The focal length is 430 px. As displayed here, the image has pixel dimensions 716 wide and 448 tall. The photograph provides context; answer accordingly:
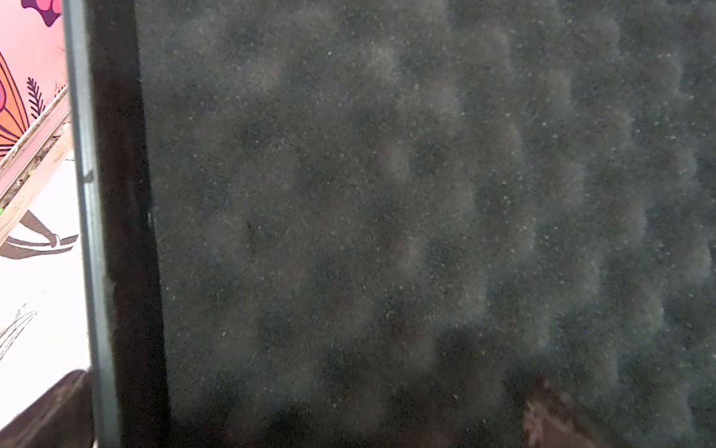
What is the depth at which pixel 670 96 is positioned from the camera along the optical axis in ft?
0.418

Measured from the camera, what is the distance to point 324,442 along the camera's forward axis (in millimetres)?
118

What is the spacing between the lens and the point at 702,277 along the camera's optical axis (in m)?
0.132

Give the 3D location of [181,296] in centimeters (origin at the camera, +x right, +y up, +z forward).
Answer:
(-4.6, -1.7, 11.1)

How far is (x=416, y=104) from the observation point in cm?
11.6

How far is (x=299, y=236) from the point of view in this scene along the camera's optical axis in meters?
0.115

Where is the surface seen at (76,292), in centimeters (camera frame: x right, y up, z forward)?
(-13.6, -3.0, 20.0)

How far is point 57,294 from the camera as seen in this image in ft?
0.653

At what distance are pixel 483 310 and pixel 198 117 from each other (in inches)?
3.53

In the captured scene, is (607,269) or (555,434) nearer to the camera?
(555,434)

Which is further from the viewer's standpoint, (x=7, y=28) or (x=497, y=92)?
(x=7, y=28)

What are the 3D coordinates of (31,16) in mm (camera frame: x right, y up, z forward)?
(-266, 157, 304)

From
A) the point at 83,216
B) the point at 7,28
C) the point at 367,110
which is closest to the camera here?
the point at 83,216

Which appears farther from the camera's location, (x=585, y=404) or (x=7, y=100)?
(x=7, y=100)

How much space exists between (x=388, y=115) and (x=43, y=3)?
1.196 feet

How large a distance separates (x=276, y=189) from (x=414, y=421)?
66 millimetres

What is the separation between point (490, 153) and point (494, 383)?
5.7cm

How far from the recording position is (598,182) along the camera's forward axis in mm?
126

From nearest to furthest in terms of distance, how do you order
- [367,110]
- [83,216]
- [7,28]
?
1. [83,216]
2. [367,110]
3. [7,28]

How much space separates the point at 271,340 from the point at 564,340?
0.078m

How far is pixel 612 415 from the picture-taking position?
12.8 centimetres

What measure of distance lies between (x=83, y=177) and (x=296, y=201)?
5.1 centimetres

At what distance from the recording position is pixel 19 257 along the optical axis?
20.9 centimetres
